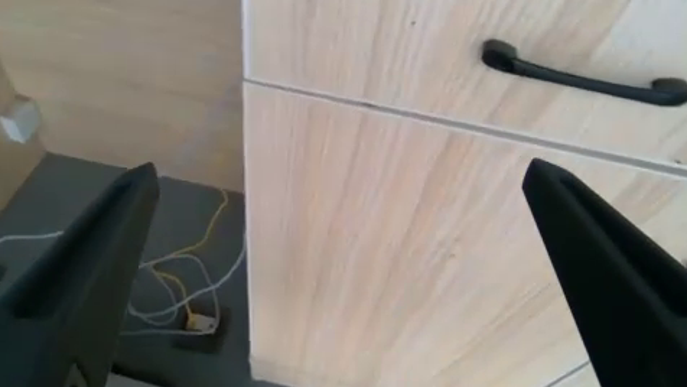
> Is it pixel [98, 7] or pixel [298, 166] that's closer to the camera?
Pixel [298, 166].
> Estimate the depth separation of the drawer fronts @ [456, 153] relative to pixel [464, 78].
54 millimetres.
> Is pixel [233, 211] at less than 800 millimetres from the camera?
No.
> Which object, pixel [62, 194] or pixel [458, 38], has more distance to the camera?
Pixel [62, 194].
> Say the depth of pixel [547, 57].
283 millimetres.
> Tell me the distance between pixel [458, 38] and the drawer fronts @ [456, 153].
99 millimetres.
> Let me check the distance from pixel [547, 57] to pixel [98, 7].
940 millimetres.
